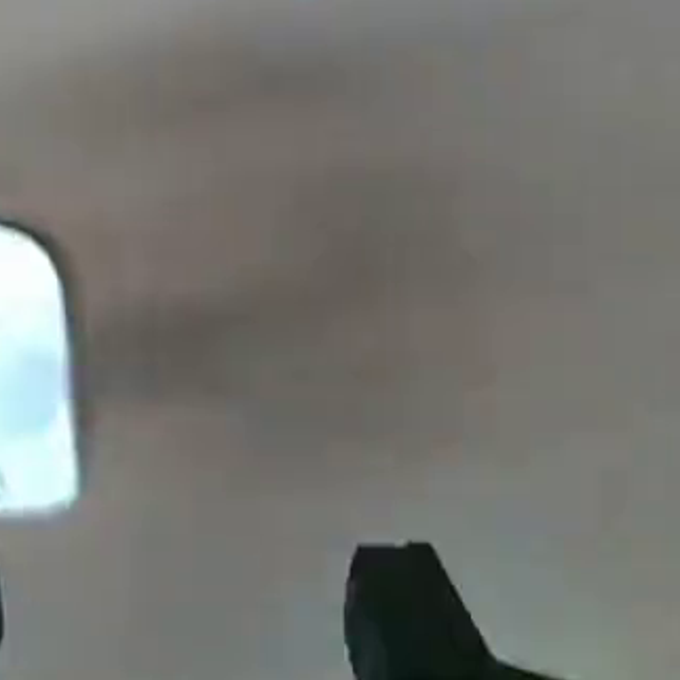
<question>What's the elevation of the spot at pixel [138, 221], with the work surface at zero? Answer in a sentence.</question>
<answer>Its height is 0.0 cm.</answer>
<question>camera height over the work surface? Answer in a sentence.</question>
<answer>The camera is at 24.3 cm.</answer>
